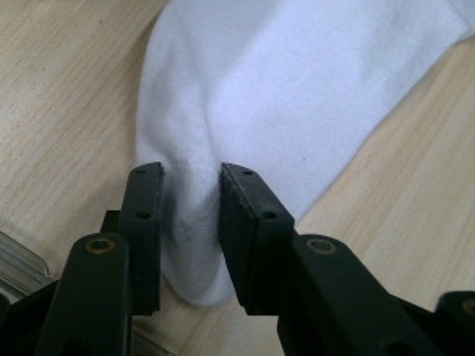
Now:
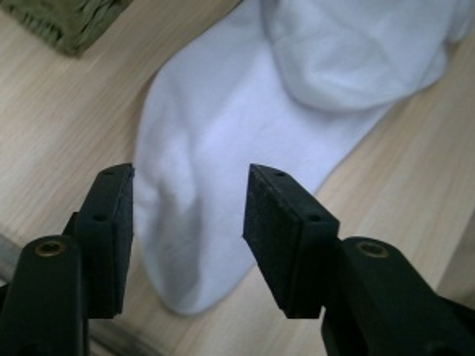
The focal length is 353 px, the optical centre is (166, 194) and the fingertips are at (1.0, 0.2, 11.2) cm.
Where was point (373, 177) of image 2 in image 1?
[415, 140]
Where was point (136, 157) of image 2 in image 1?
[139, 116]
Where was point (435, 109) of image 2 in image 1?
out of view
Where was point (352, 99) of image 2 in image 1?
[399, 41]
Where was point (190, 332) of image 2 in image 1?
[203, 325]
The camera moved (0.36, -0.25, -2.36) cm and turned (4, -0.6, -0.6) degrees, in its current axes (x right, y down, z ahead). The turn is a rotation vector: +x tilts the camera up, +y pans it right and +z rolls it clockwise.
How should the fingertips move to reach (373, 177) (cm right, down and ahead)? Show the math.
Match in image 1: (415, 140)
Lens distortion: small
With the camera's turn undone = (415, 140) rotated by (-4, 0.6, 0.6) degrees = (419, 167)
Parallax in x = 419 − 373 = 46 px
Pixels from centre = 419 − 166 = 253 px
Depth = (focal length × move right − pixels from centre × move ahead) ÷ parallax = (353 × 0.36 − 253 × (-2.36)) ÷ 46 = (127.08 − (-597.08)) ÷ 46 = 724.16 ÷ 46 = 15.7 cm
Right of the camera = (x − centre x) × depth ÷ focal length = (373 − 166) × 15.7 ÷ 353 = 9.2 cm
Down from the camera = (y − centre y) × depth ÷ focal length = (177 − 194) × 15.7 ÷ 353 = -0.8 cm
Offset = (right, down, depth) − fingertips = (9.2, -0.8, 15.7) − (1.0, 0.2, 11.2) = (8.2, -1.0, 4.5) cm
Would closing now pinch that exact spot? no
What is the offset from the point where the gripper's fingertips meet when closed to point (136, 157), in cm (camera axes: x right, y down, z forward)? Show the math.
Match in image 1: (139, 116)
Lens distortion: small
With the camera's turn undone = (139, 116) rotated by (-4, 0.6, 0.6) degrees = (144, 141)
Parallax in y = 141 − 157 = -16 px
Pixels from centre = 141 − 194 = -53 px
Depth = (focal length × move down − pixels from centre × move ahead) ÷ parallax = (353 × (-0.25) − (-53) × (-2.36)) ÷ (-16) = (-88.25 − 125.08) ÷ (-16) = -213.33 ÷ (-16) = 13.3 cm
Right of the camera = (x − centre x) × depth ÷ focal length = (136 − 166) × 13.3 ÷ 353 = -1.1 cm
Down from the camera = (y − centre y) × depth ÷ focal length = (157 − 194) × 13.3 ÷ 353 = -1.4 cm
Offset = (right, down, depth) − fingertips = (-1.1, -1.4, 13.3) − (1.0, 0.2, 11.2) = (-2.1, -1.6, 2.1) cm
Would closing now pinch that exact spot? no
